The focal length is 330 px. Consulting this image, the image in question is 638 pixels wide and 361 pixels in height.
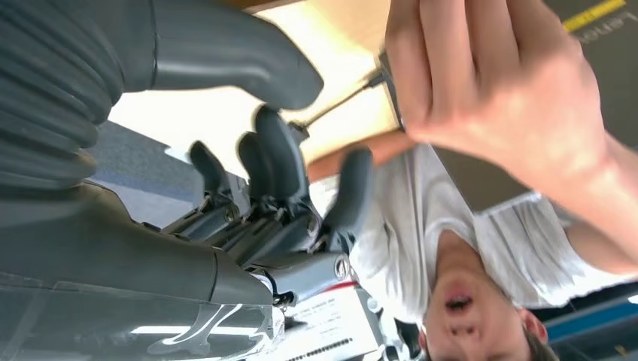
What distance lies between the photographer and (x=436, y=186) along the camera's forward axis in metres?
0.596

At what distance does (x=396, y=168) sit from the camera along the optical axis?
25.38 inches

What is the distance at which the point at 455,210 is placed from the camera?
0.578 metres

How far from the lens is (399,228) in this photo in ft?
1.971

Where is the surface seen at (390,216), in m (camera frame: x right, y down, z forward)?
(0.137, 0.061, 0.615)

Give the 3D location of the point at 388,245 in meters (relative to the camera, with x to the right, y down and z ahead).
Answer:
(0.130, 0.112, 0.598)

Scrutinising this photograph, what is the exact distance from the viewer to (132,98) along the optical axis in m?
0.343

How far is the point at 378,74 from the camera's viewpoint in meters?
0.475

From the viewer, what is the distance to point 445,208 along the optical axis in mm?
584

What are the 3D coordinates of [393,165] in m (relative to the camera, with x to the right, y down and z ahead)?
(0.152, -0.039, 0.651)

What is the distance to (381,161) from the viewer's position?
0.658m

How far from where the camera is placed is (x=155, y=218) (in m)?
2.311
